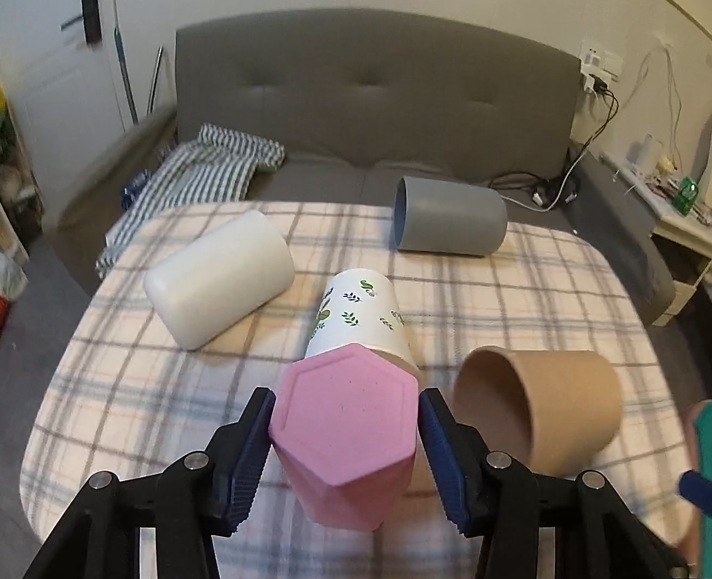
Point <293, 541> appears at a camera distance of 6 in.
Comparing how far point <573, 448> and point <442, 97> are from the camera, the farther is point <442, 97>.
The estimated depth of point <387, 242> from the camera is 13 in.
